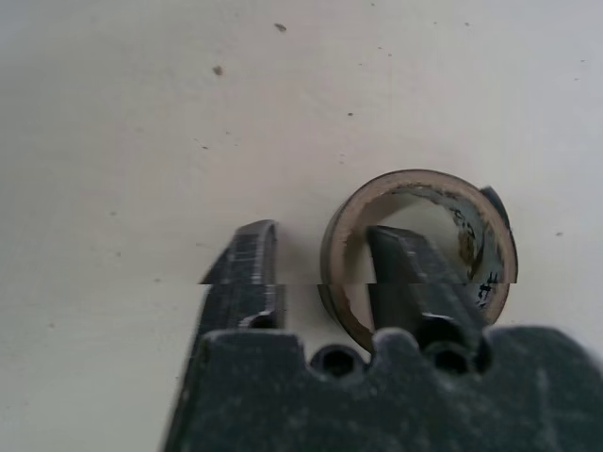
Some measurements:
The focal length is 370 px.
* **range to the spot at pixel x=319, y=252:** 0.110 metres
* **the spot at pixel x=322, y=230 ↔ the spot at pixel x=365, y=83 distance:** 0.048 metres
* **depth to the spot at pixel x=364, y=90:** 0.117 metres
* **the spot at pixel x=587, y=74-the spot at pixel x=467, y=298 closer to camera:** the spot at pixel x=467, y=298
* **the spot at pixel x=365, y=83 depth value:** 0.117 metres
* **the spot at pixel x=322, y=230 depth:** 0.111 metres
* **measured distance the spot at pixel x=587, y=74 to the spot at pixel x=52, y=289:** 0.181 metres
